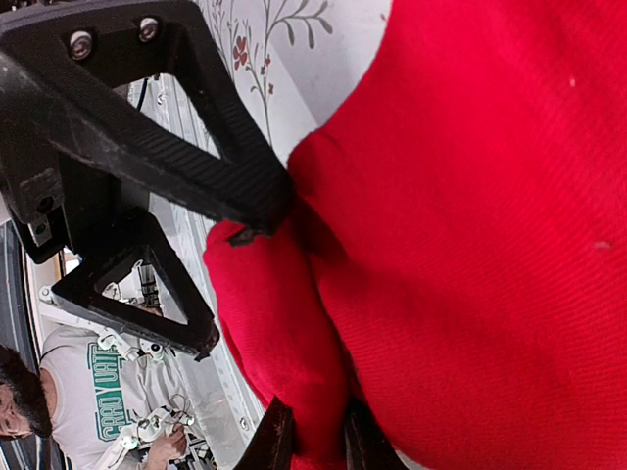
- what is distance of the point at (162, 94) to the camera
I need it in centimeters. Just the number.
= 26.0
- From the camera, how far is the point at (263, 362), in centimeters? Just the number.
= 7.8
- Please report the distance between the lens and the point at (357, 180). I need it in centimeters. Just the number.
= 7.1
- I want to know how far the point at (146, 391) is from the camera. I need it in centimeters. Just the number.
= 78.2
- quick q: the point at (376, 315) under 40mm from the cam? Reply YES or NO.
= NO
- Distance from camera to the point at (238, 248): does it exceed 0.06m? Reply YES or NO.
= YES
